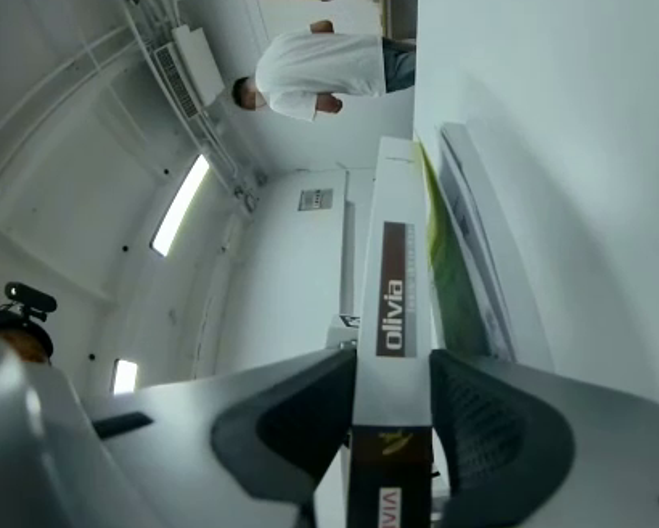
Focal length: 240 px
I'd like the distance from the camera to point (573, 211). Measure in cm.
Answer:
6
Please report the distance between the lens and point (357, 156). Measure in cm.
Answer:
382
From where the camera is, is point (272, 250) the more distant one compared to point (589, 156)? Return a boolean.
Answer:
True
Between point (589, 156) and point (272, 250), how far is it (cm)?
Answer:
375
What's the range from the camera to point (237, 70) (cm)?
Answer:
270
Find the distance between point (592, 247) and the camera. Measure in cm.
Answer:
5
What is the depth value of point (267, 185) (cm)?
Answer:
435
